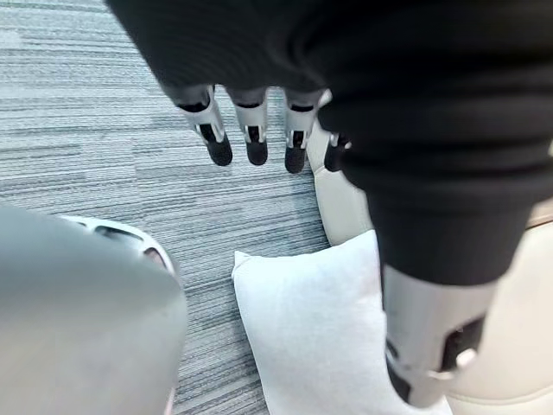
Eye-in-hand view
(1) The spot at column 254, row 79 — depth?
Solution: 7.9 cm
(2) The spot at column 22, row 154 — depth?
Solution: 49.6 cm
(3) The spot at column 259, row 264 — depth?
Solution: 53.7 cm
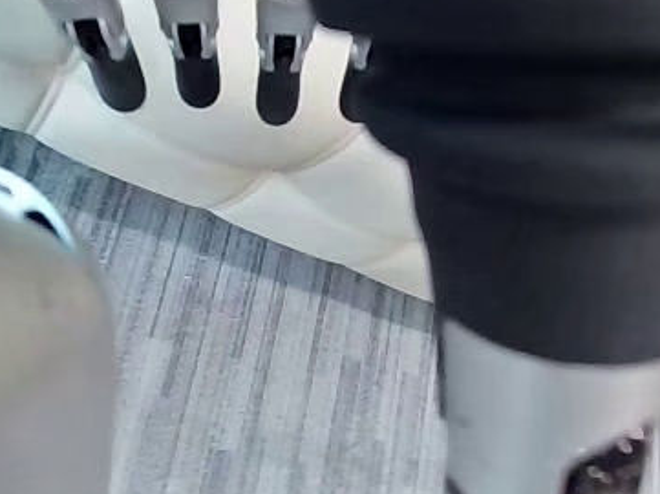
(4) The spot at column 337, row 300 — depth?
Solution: 82.9 cm
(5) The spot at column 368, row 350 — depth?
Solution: 85.3 cm
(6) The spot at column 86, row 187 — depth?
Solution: 62.8 cm
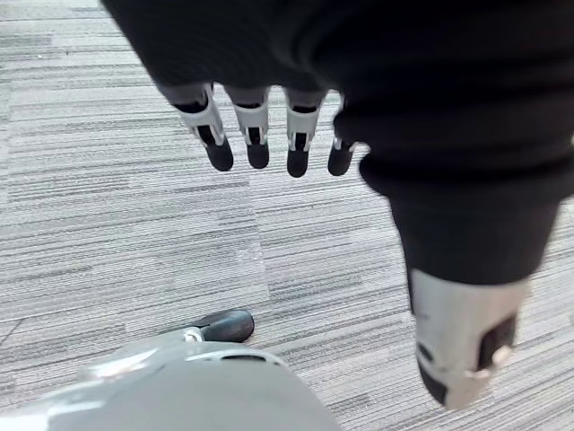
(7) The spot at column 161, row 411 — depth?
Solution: 17.8 cm
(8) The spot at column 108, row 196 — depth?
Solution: 60.6 cm
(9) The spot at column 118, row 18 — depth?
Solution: 7.0 cm
